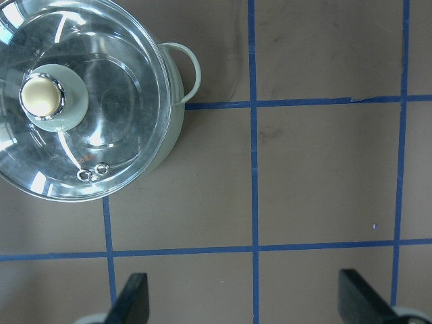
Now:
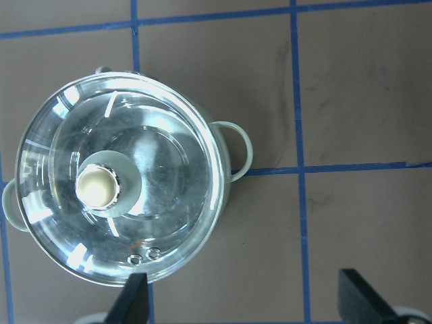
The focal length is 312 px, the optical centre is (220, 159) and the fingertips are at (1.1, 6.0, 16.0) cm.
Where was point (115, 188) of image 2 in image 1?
[59, 100]
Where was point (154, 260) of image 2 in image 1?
[103, 176]
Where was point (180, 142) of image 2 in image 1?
[132, 69]
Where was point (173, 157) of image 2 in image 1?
[127, 86]
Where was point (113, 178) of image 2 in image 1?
[58, 90]
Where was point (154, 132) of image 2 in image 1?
[106, 60]
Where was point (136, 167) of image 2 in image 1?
[83, 84]
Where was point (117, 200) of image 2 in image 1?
[61, 112]
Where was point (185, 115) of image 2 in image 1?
[133, 34]
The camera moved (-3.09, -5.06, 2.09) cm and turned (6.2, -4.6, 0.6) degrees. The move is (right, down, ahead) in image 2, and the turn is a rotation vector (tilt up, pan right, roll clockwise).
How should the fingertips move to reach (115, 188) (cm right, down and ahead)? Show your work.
Match in image 1: (59, 100)
Lens distortion: small
Corrected for the turn = (59, 100) rotated by (-6.2, 4.6, -0.6) degrees = (91, 137)
Disparity in y = 137 - 188 = -51 px
Pixels from centre = 137 - 159 = -22 px
Depth = (focal length × move down - pixels from centre × move ahead) / disparity = (312 × (-5.06) - (-22) × 2.09) / (-51) = (-1578.72 - (-45.98)) / (-51) = -1532.74 / (-51) = 30.1 cm
Right of the camera = (x - centre x) × depth / focal length = (115 - 220) × 30.1 / 312 = -10.1 cm
Down from the camera = (y - centre y) × depth / focal length = (188 - 159) × 30.1 / 312 = 2.8 cm
Offset = (right, down, depth) - fingertips = (-10.1, 2.8, 30.1) - (1.1, 6.0, 16.0) = (-11.2, -3.2, 14.1) cm
Is that point where the fingertips would close? no
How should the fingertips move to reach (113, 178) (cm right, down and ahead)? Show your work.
Match in image 1: (58, 90)
Lens distortion: small
Corrected for the turn = (58, 90) rotated by (-6.2, 4.6, -0.6) degrees = (91, 128)
Disparity in y = 128 - 178 = -50 px
Pixels from centre = 128 - 159 = -31 px
Depth = (focal length × move down - pixels from centre × move ahead) / disparity = (312 × (-5.06) - (-31) × 2.09) / (-50) = (-1578.72 - (-64.79)) / (-50) = -1513.93 / (-50) = 30.3 cm
Right of the camera = (x - centre x) × depth / focal length = (113 - 220) × 30.3 / 312 = -10.4 cm
Down from the camera = (y - centre y) × depth / focal length = (178 - 159) × 30.3 / 312 = 1.8 cm
Offset = (right, down, depth) - fingertips = (-10.4, 1.8, 30.3) - (1.1, 6.0, 16.0) = (-11.5, -4.2, 14.3) cm
Is that point where the fingertips would close? no
